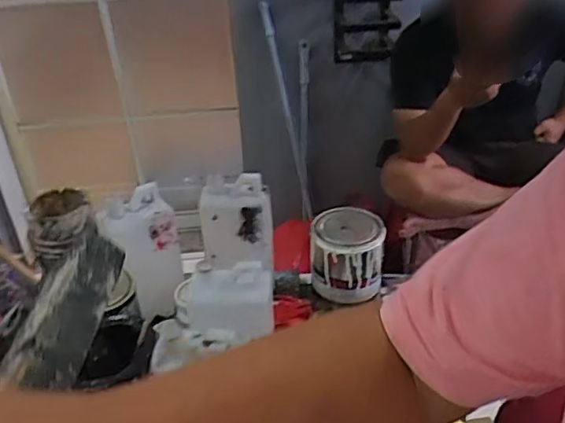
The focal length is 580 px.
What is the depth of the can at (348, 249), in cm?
88.3
